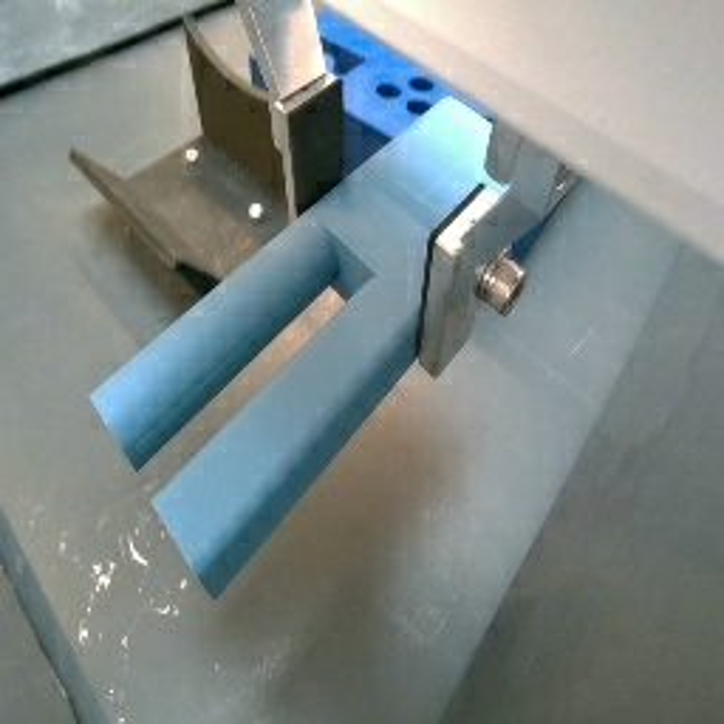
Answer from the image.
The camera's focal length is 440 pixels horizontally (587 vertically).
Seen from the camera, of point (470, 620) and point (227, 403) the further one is point (227, 403).
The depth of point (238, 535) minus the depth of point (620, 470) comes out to -0.093m.
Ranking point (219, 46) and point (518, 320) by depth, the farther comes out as point (219, 46).
